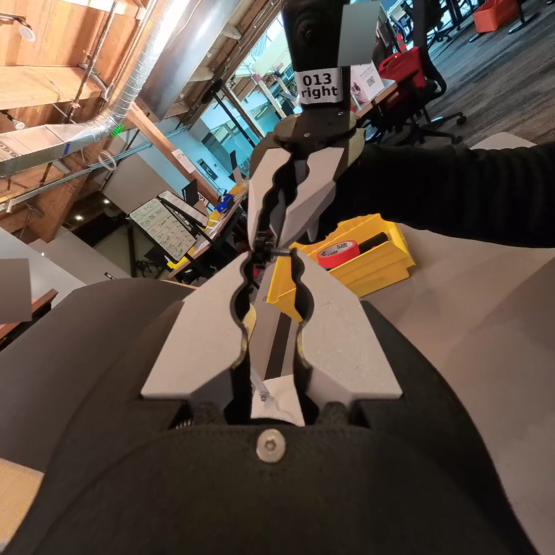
[request] camera to the spot at (x=168, y=329) distance pls
Answer in meters. Answer in JSON.
[reply] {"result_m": 0.081}
[request] Relative to the spot at (x=329, y=182), how far back does the spot at (x=252, y=299) sit? Answer in meters. Answer in JSON.
[reply] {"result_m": 2.254}
[request] Which one's nearer, the spot at (x=266, y=13) or the spot at (x=210, y=270)? Answer in JSON.
[reply] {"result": "spot at (x=210, y=270)"}
[request] So how far away from us is the spot at (x=156, y=377) in this picture? Answer in meters. Answer in JSON.
[reply] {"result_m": 0.066}
[request] i need the depth for the spot at (x=349, y=334)
Answer in meters. Answer in JSON.
[reply] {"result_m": 0.080}
